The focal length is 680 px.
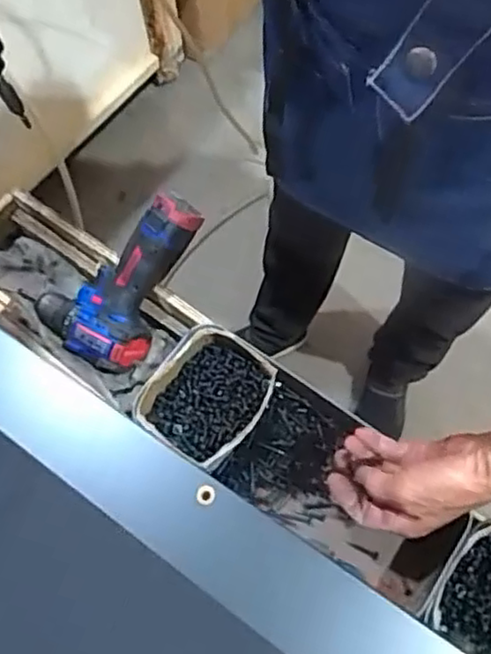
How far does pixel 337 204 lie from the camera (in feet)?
2.302

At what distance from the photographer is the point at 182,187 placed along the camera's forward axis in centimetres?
152.8

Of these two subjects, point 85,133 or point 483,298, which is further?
point 85,133

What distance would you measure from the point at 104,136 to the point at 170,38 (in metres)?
0.275

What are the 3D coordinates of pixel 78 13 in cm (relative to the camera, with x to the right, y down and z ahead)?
(-30.2, -56.6, 119.8)

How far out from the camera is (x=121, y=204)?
1462 millimetres

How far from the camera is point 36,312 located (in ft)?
2.546

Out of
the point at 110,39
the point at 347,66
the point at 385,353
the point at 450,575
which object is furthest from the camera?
the point at 110,39

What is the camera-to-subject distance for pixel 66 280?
79.9 centimetres

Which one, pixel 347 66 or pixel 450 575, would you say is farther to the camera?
pixel 450 575

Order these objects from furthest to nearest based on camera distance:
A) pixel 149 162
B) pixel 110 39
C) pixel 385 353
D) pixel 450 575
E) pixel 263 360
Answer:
pixel 149 162 → pixel 110 39 → pixel 385 353 → pixel 263 360 → pixel 450 575

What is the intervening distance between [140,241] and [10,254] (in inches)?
8.47

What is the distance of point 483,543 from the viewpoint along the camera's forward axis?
2.014ft

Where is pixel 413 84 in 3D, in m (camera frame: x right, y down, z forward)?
(0.077, -0.110, 0.300)

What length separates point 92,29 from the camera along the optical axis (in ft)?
4.054

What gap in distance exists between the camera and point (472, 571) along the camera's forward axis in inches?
23.94

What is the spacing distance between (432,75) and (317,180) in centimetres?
40.7

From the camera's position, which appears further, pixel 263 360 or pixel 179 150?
pixel 179 150

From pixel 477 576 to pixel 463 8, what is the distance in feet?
1.663

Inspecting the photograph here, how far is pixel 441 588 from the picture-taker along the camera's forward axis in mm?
589

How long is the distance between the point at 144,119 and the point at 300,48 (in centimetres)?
106.4

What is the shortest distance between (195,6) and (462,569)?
120.1 centimetres

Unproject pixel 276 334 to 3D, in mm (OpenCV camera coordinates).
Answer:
(58, 14, 1271)
